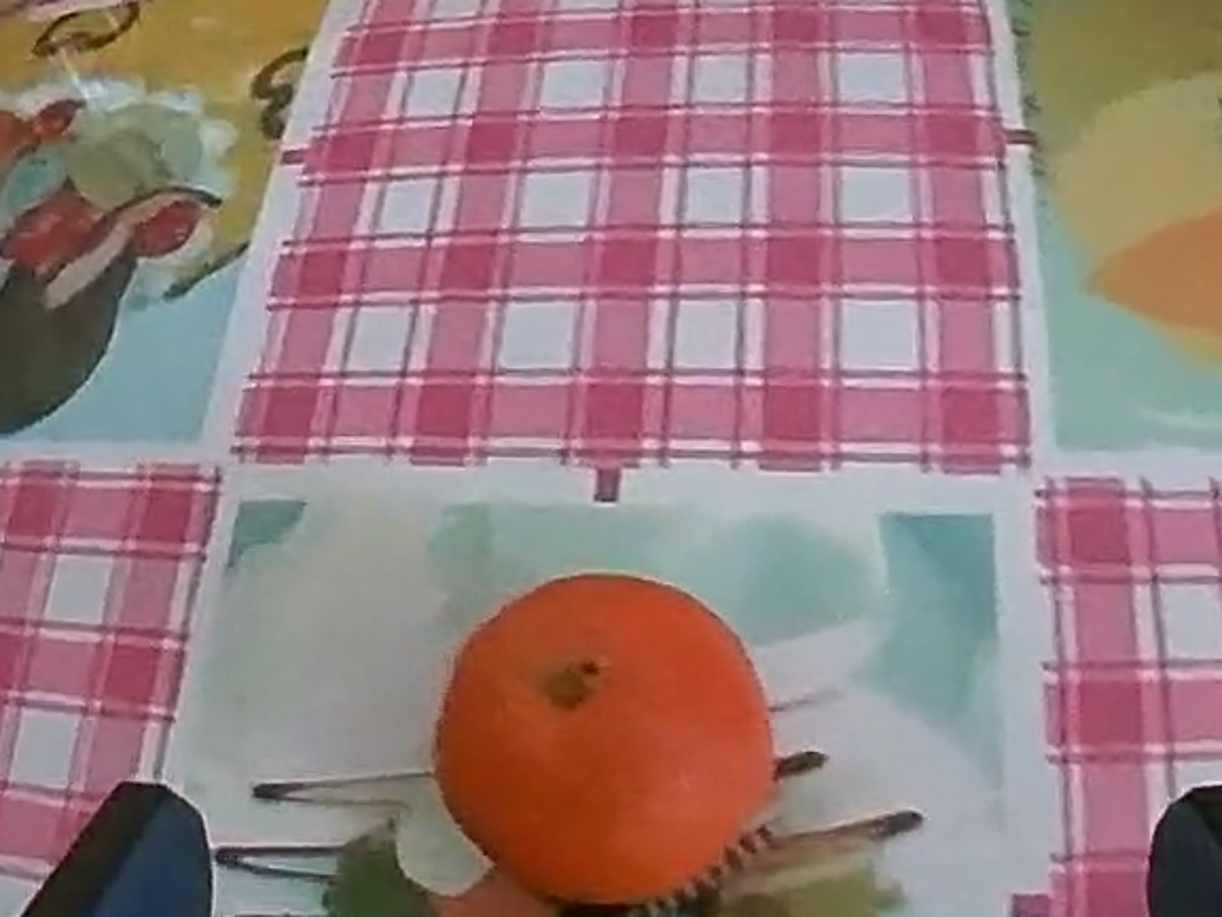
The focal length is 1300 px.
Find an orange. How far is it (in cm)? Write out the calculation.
Location: (598, 746)
Opposite edges: (487, 620), (721, 854)
Apparent span = √((721 − 487)² + (854 − 620)²) = 331 px
Physical span ≈ 3.8 cm
Depth = focal length × physical span ÷ apparent span = 1300 × 3.8 ÷ 331 = 14.9 cm
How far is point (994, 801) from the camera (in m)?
0.162
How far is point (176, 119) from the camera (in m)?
0.239
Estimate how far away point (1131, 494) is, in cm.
18.0
